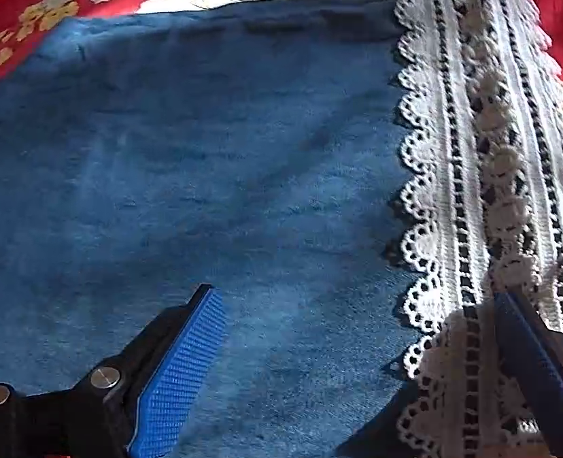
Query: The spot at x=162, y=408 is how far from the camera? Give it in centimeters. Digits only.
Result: 8
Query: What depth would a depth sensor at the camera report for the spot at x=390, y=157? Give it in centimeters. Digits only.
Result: 14
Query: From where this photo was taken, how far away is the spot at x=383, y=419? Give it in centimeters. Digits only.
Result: 11
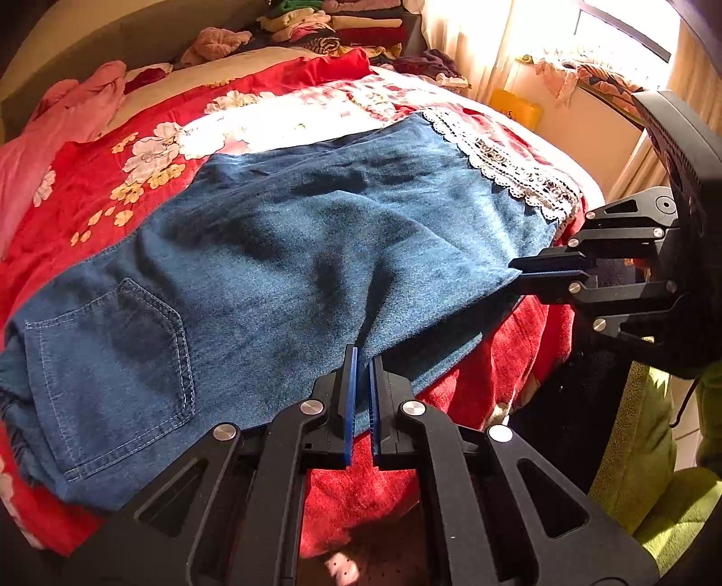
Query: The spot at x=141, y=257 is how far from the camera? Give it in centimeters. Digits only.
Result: 14
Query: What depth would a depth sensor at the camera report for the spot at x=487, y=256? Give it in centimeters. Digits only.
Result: 18
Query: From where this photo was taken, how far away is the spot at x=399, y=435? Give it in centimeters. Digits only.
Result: 7
